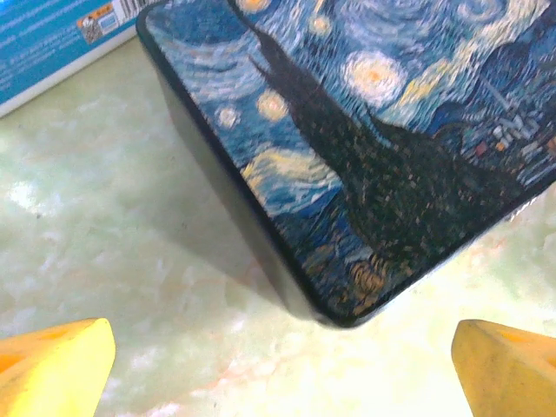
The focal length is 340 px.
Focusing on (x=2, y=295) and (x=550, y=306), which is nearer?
(x=2, y=295)

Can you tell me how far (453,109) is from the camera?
16.6 cm

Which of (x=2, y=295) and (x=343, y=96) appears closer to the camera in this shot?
(x=343, y=96)

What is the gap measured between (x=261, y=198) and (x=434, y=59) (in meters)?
0.118

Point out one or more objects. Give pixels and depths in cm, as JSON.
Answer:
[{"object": "Starry Night box", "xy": [373, 148], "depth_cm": 15.5}]

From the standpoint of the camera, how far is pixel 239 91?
15.7 cm

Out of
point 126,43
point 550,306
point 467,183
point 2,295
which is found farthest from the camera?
point 126,43

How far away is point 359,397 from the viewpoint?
202 millimetres

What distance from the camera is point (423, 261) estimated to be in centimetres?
14.2

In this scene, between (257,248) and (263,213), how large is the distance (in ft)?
0.277

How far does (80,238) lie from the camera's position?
0.212 m

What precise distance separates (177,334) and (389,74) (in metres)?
0.185

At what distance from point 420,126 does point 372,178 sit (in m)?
0.038

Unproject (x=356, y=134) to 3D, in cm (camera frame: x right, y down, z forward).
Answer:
(3.6, -3.4, 15.6)

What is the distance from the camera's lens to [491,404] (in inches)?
3.08

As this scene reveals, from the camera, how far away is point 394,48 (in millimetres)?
173

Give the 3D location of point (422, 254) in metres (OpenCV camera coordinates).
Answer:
(0.061, 0.020, 0.142)

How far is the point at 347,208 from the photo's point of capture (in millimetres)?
145
